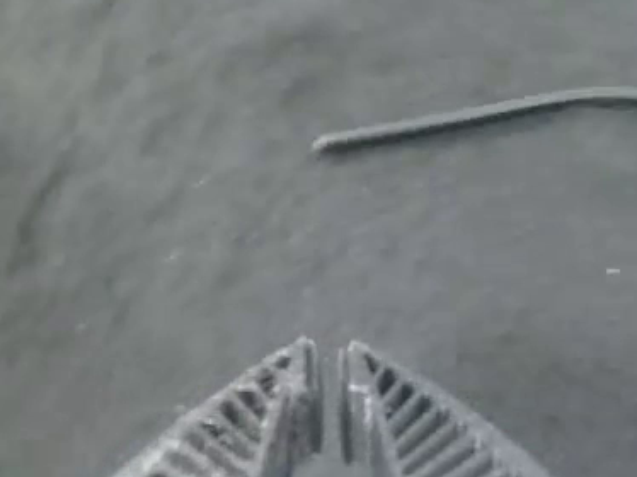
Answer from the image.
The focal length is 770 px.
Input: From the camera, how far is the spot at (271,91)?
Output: approx. 187 millimeters
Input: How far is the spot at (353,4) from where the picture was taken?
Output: approx. 193 millimeters
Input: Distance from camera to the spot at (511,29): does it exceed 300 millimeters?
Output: no
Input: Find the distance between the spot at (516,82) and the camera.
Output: approx. 179 millimeters
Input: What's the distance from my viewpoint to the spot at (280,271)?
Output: approx. 171 millimeters
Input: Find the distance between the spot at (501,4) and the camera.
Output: approx. 187 millimeters
